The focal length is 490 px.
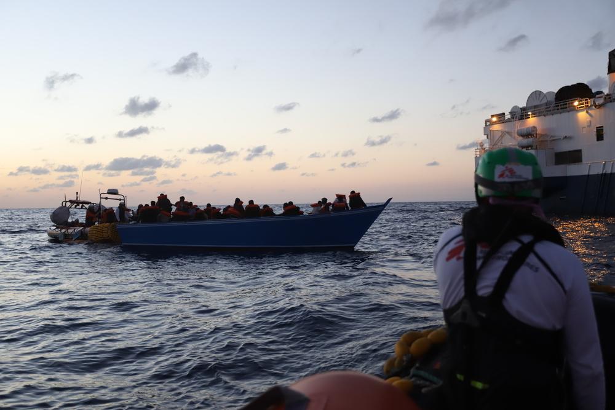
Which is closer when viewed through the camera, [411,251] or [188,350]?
[188,350]

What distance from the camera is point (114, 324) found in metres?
8.48

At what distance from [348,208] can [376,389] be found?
1793cm

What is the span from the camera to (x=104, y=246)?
974 inches

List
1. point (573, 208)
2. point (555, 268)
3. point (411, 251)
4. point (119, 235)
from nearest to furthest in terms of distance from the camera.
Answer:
point (555, 268)
point (411, 251)
point (119, 235)
point (573, 208)

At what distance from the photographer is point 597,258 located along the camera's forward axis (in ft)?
47.8

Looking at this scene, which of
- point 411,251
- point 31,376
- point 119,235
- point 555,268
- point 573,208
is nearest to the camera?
point 555,268

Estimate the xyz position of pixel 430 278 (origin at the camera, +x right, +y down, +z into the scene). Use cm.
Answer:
(305, 183, 1209)

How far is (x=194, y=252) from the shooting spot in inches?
822

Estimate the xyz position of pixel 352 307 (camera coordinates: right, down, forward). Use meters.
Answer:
(0.85, 1.96, 9.30)

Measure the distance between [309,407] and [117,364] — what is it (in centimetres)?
532

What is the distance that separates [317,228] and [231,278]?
6110 millimetres

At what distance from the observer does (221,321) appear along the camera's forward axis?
27.9ft

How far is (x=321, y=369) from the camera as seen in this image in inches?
234

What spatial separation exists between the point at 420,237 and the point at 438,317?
1777 centimetres

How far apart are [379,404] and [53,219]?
3012 centimetres

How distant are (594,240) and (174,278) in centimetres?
1625

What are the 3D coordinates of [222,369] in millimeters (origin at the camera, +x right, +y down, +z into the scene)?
(-1048, 2042, 6027)

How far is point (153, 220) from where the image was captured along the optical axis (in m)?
22.5

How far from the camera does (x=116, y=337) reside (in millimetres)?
7680

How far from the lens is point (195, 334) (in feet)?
25.2

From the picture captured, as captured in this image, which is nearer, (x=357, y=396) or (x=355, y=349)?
(x=357, y=396)

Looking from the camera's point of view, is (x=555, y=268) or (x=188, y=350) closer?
(x=555, y=268)
